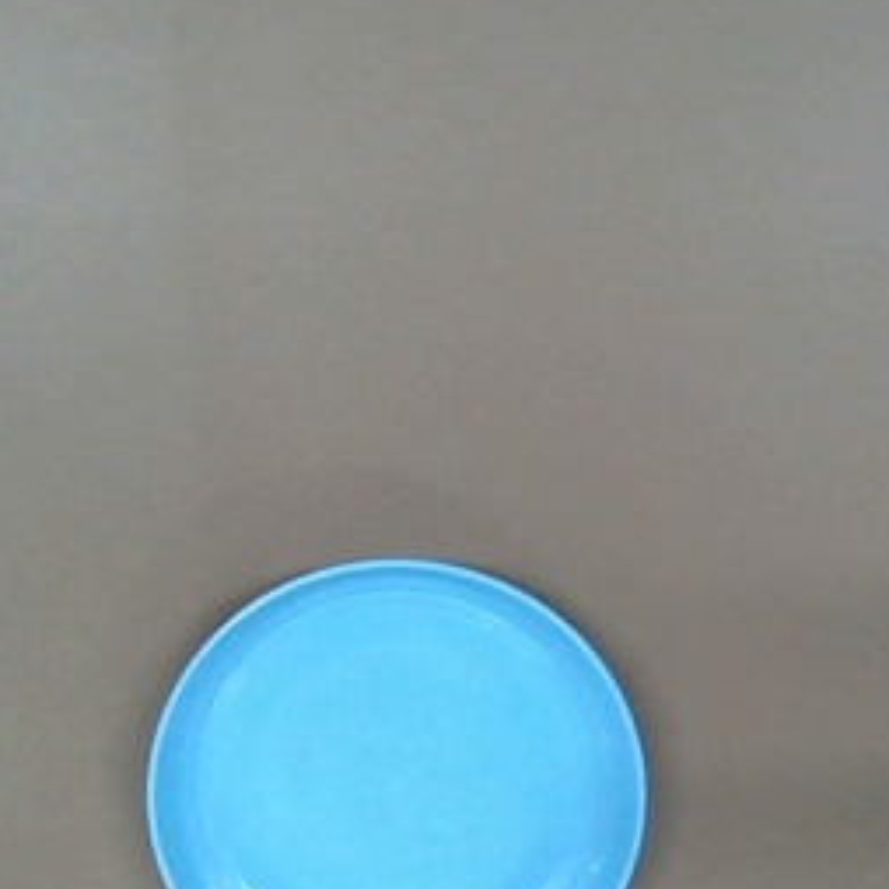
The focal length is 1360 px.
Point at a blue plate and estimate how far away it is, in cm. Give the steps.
Location: (400, 754)
Edge pixels: (148, 794), (645, 794)
Span in the image = 645 − 148 = 497 px
Physical span ≈ 19.8 cm
Depth = focal length × physical span ÷ span in the image = 1360 × 19.8 ÷ 497 = 54.2 cm
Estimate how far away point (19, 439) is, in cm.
52.4
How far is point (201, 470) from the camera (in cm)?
52.9
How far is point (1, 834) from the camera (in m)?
0.556
